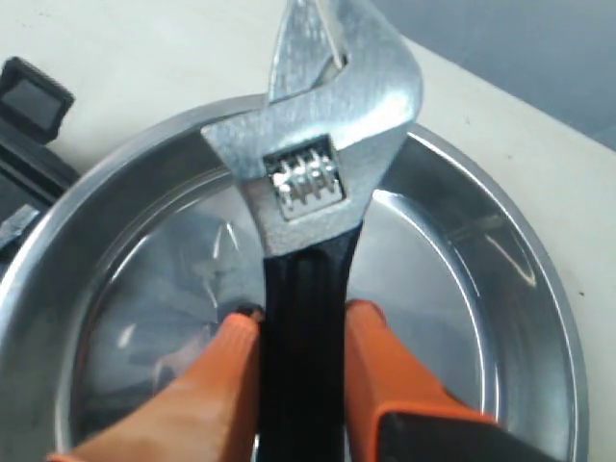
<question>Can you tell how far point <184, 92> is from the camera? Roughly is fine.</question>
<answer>9 inches</answer>
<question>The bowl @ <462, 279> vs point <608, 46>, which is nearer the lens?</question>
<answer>the bowl @ <462, 279></answer>
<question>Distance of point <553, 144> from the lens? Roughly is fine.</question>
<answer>11 inches</answer>
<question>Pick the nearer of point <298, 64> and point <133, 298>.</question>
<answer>point <298, 64></answer>
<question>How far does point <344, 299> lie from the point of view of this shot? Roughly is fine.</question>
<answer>4 inches</answer>
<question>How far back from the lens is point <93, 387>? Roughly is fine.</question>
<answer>8 inches</answer>
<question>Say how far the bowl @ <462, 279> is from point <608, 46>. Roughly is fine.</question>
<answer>7 inches</answer>
